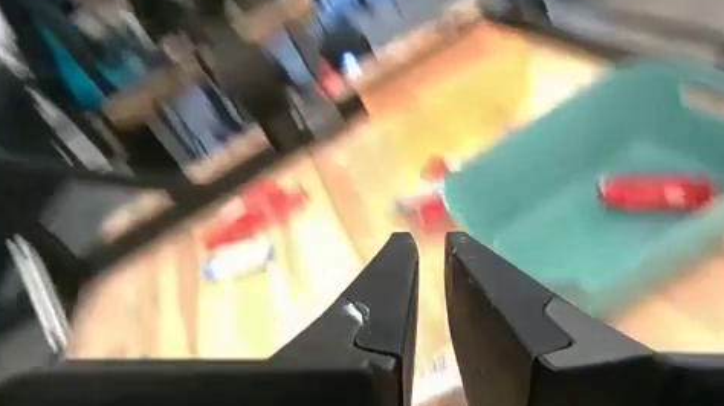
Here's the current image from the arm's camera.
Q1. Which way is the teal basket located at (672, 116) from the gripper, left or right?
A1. That's right.

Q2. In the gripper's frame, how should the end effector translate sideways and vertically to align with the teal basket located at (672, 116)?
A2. It's 185 mm right and 29 mm down.

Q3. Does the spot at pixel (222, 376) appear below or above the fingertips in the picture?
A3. The spot at pixel (222, 376) appears below the fingertips in the picture.

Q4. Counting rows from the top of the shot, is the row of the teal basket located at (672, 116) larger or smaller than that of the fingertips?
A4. The row number is smaller for the teal basket located at (672, 116).

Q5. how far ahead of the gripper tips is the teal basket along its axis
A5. Around 243 mm to go.

